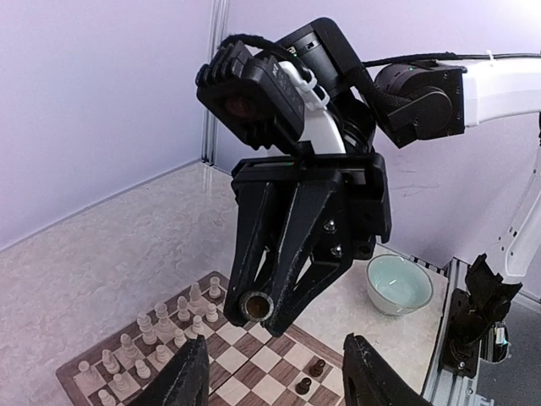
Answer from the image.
in-plane offset from the gripper axis to the square wooden chessboard seen at (258, 367): Left by 0.7 in; down by 9.2 in
the square wooden chessboard seen at (258, 367) depth from viewpoint: 12.8 in
